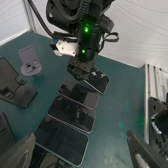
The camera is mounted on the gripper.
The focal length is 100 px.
Operator: Pick whichever of the grey round-based stand at (30, 63) and the black stand at (8, 82) is closer to the fingertips.
Robot: black stand
